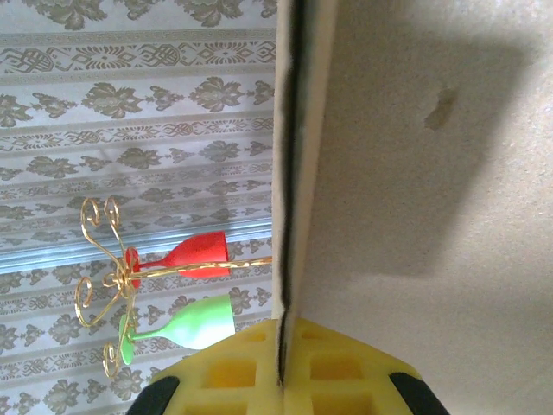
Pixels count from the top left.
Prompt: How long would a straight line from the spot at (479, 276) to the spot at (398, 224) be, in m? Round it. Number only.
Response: 0.05

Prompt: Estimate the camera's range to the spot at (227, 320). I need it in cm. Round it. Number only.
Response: 52

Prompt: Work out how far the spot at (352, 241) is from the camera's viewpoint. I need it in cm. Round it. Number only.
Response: 12

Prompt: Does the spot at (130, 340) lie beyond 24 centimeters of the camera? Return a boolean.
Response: true

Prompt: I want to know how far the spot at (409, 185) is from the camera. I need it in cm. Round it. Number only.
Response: 11

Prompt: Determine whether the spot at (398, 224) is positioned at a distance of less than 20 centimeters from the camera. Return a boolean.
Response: true

